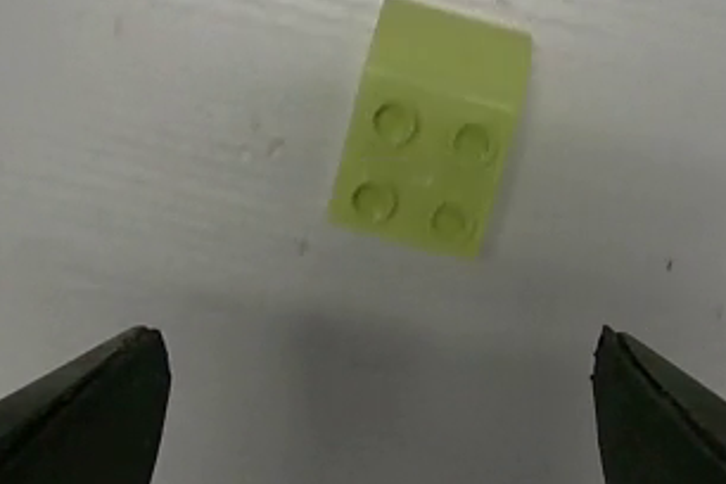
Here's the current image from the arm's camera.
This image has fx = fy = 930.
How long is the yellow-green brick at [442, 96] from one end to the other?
0.047 m
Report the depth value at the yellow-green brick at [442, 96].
0.180 m
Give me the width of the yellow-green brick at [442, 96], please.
0.031 m
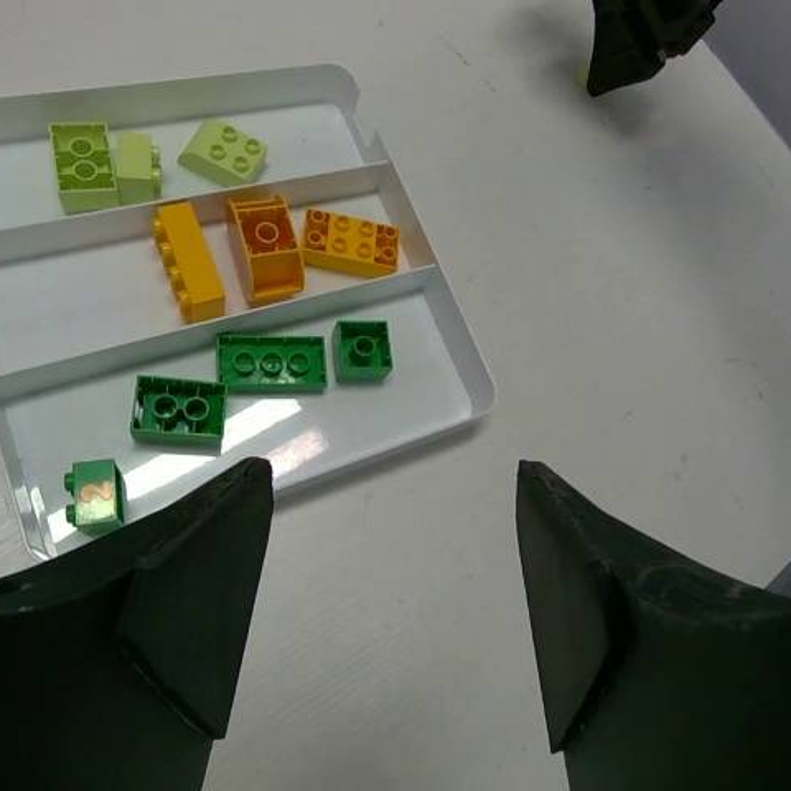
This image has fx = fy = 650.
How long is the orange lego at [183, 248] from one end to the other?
0.070 m
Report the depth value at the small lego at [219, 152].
0.407 m
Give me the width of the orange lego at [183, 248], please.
0.026 m
